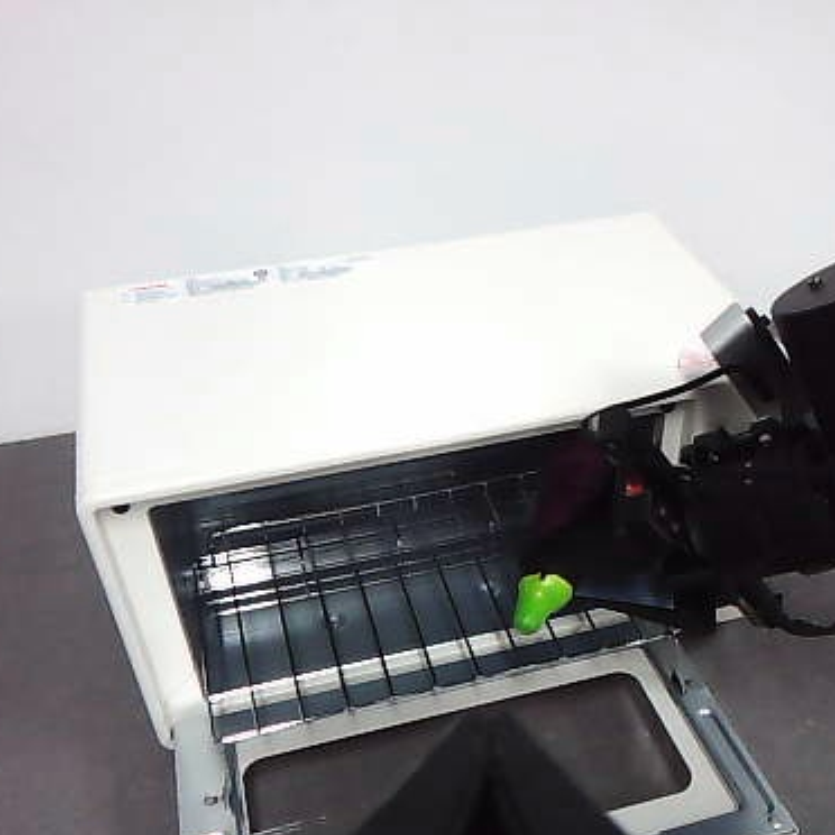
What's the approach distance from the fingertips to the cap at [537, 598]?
36.7 cm from the fingertips.
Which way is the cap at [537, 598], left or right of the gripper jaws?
Confirmed: right.
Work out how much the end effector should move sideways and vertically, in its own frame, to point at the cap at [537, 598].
Move the gripper 2.5 cm to the right and 13.7 cm down.
